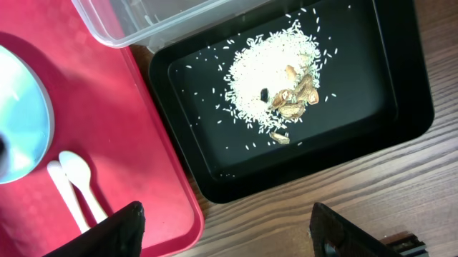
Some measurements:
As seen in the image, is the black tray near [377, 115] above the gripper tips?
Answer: Yes
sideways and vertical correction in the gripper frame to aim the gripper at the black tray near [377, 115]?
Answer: Right 18.4cm, down 3.2cm
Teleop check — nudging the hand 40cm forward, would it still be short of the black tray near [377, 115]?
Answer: No
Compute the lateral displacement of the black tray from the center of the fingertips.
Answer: Right 18.4cm
